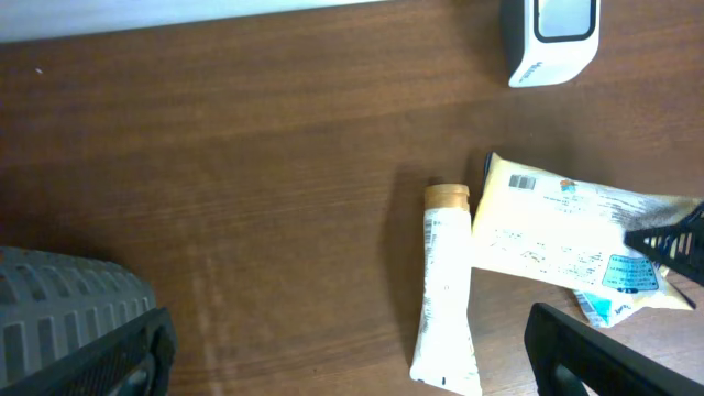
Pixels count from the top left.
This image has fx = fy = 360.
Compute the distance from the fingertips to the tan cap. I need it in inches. 11.7 inches.
